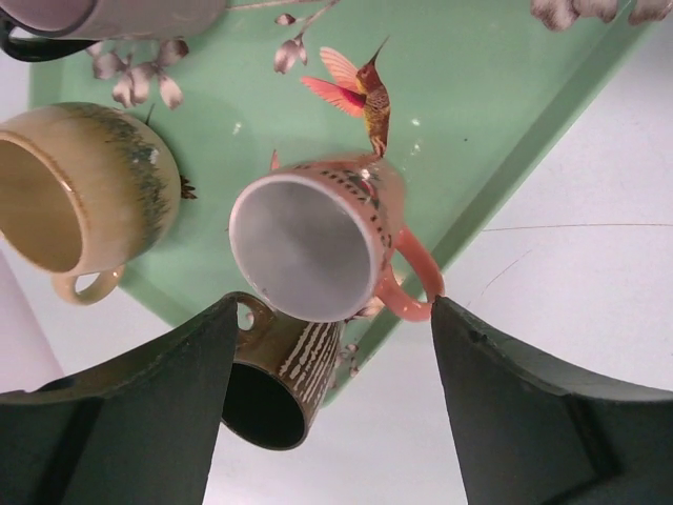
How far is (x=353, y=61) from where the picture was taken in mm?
217

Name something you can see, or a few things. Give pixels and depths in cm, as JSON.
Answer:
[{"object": "tan mug", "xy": [116, 179], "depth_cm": 22.3}]

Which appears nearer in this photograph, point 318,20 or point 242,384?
point 318,20

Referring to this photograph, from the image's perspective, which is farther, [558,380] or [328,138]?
[328,138]

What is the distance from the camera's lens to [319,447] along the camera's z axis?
37.2 cm

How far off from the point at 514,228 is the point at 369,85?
11.2 cm

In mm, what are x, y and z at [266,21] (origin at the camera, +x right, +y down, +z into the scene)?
(-40, -129, 224)

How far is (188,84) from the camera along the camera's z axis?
25.8cm

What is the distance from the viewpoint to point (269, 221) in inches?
7.39

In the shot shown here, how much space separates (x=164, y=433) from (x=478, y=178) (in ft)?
0.63

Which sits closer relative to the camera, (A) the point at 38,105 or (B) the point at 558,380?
(B) the point at 558,380

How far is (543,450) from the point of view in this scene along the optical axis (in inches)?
2.67

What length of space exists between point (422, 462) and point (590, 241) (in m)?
0.22

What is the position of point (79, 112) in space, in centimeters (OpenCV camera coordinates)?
(-14.7, -8.1, 23.0)

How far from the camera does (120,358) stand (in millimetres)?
89

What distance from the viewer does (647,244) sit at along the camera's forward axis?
20.8 cm

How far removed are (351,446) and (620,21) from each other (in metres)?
0.34

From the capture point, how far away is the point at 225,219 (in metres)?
0.29
